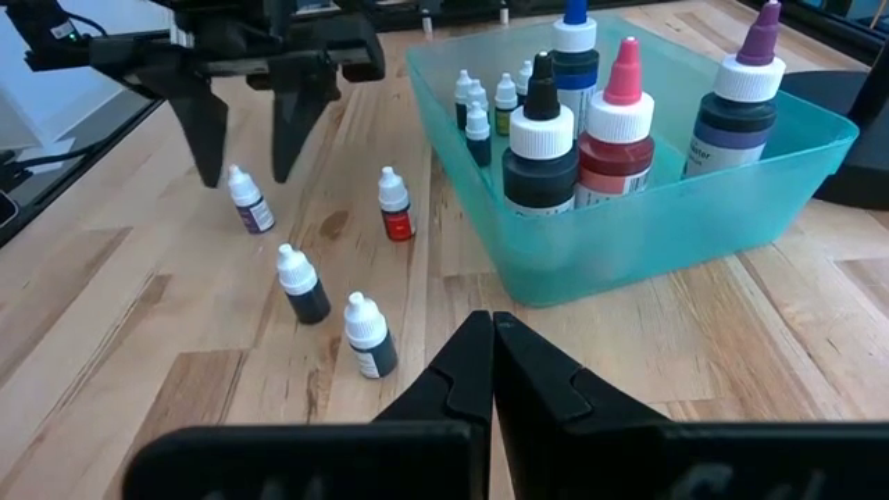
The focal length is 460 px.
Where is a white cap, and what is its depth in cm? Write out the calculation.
Location: (366, 320)
Endpoints: (366, 297), (366, 349)
Apparent span = 349 - 297 = 52 px
True span ≈ 2.3 cm
Depth = focal length × true span / apparent span = 460 × 2.3 / 52 = 20.3 cm
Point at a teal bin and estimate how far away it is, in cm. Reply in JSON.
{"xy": [572, 254], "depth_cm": 20.8}
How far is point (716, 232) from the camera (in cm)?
23.4
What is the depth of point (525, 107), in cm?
18.8
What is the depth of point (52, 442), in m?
0.209
